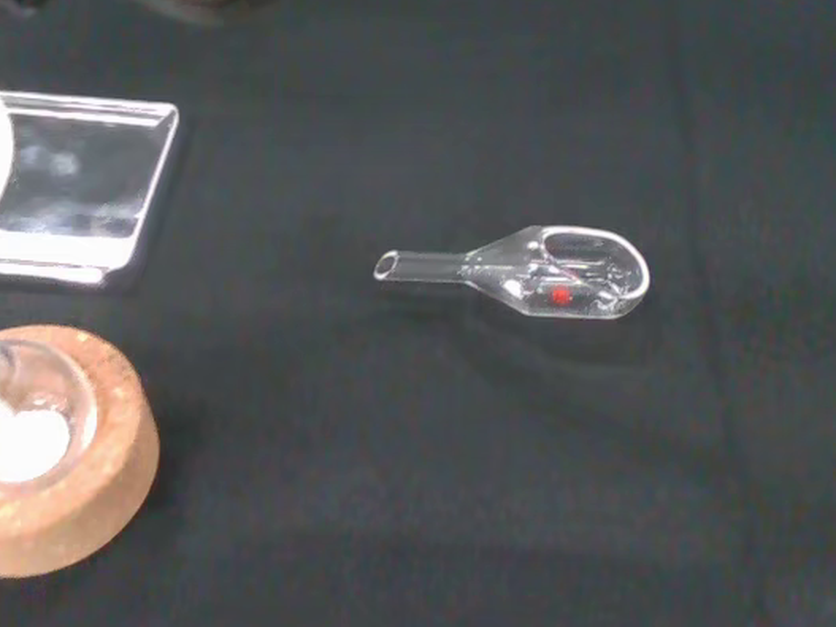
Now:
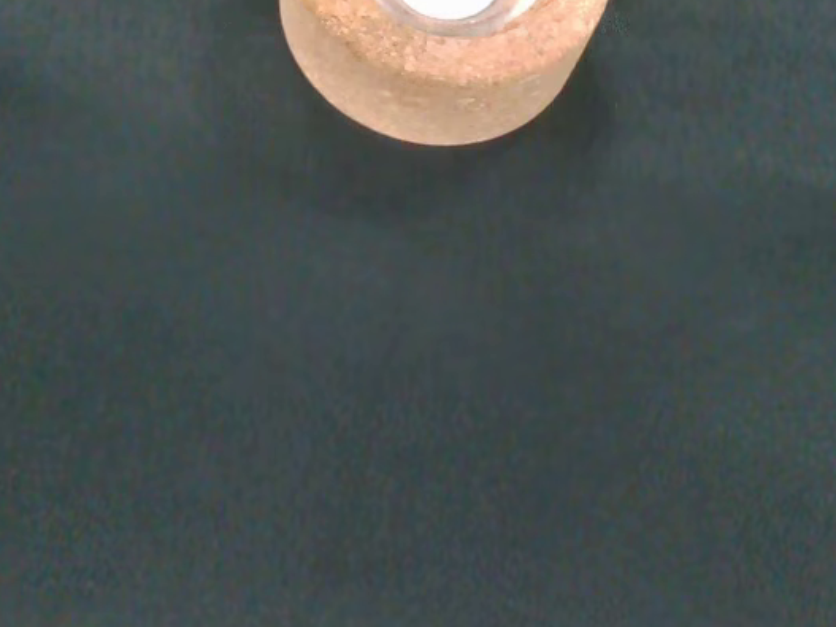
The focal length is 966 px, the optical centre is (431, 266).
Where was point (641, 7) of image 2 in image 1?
[207, 424]
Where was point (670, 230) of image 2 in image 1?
[226, 601]
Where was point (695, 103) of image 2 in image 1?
[249, 491]
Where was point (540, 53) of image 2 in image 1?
[75, 498]
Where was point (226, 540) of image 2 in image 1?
out of view
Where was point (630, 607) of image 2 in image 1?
out of view
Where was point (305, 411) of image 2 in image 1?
out of view
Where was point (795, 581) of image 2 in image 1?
out of view
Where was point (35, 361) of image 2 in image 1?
out of view
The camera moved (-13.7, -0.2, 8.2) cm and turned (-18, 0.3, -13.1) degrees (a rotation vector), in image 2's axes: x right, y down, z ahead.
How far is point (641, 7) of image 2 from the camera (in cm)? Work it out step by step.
In image 1: (207, 424)
Lens distortion: small
Without the rotation = (207, 424) rotated by (18, -0.3, 13.1) degrees = (205, 64)
Disparity in x = 205 - 641 = -436 px
Pixels from centre = 205 - 431 = -226 px
Depth = (focal length * move right - pixels from centre * move ahead) / disparity = (966 * (-13.7) - (-226) * 8.2) / (-436) = (-13234.2 - (-1853.2)) / (-436) = -11381 / (-436) = 26.1 cm
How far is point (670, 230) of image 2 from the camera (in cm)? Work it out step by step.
In image 1: (226, 601)
Lens distortion: small
Without the rotation = (226, 601) rotated by (18, -0.3, 13.1) degrees = (197, 236)
Disparity in x = 197 - 670 = -473 px
Pixels from centre = 197 - 431 = -234 px
Depth = (focal length * move right - pixels from centre * move ahead) / disparity = (966 * (-13.7) - (-234) * 8.2) / (-473) = (-13234.2 - (-1918.8)) / (-473) = -11315.4 / (-473) = 23.9 cm
